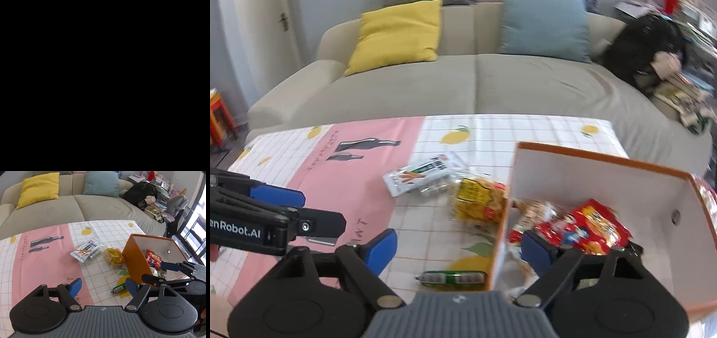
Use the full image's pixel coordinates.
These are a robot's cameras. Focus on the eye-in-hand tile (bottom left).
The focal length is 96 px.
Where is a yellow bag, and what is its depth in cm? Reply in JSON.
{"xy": [114, 257], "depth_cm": 35.7}
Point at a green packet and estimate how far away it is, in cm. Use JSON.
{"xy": [118, 288], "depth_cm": 30.0}
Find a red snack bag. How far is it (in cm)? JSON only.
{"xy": [153, 259], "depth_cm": 36.6}
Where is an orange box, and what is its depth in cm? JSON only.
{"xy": [135, 258], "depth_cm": 32.6}
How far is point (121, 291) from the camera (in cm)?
31.5
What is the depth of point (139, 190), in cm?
89.2
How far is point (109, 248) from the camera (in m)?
0.393
